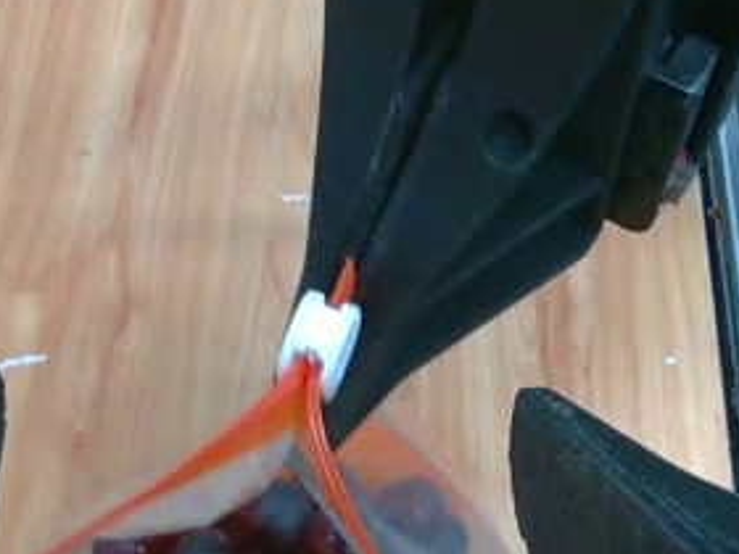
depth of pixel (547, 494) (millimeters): 132
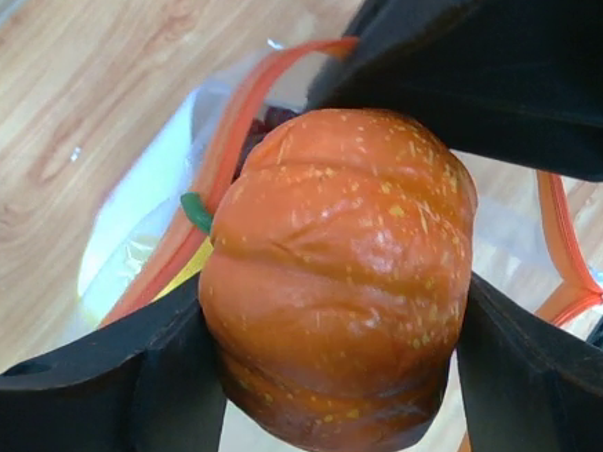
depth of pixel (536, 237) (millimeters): 370
